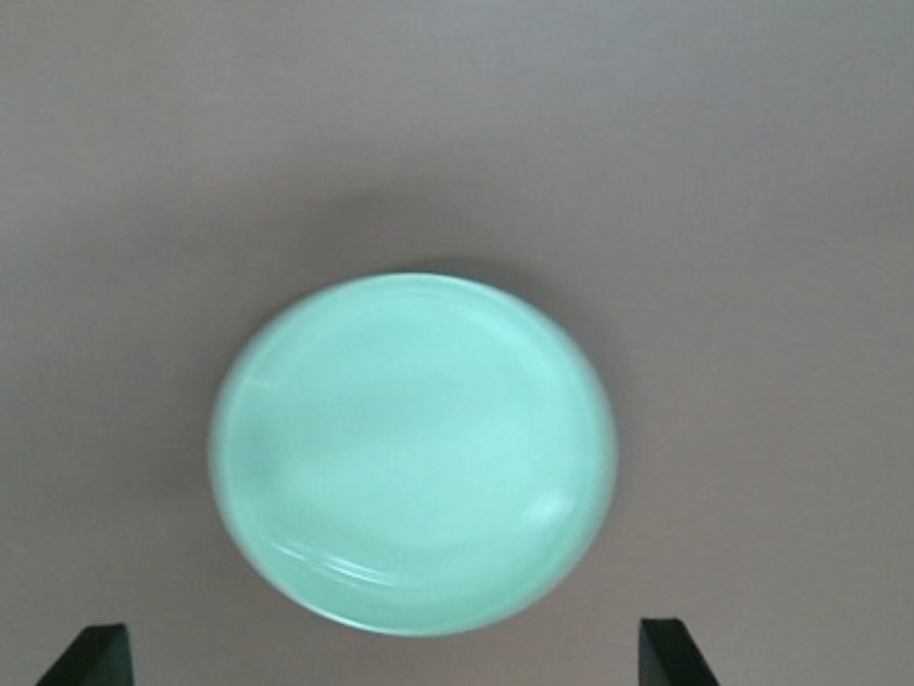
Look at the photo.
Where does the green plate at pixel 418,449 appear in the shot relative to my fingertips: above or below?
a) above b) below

a)

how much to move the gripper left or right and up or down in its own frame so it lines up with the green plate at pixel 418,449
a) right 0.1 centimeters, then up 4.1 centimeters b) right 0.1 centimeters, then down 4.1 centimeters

b)

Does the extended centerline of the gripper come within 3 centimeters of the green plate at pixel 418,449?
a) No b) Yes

a)

